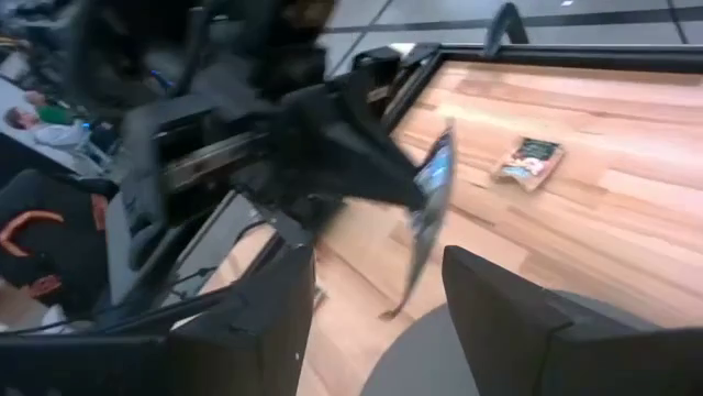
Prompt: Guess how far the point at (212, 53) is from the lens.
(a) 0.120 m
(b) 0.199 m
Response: (b)

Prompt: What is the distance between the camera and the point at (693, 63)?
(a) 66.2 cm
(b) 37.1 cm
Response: (b)

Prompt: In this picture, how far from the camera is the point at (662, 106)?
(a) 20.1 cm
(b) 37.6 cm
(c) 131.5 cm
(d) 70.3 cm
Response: (b)

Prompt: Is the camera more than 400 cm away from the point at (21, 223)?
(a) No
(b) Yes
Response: (a)

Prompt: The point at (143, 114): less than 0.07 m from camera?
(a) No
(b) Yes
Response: (a)

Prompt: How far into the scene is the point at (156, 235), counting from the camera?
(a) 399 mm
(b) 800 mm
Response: (b)

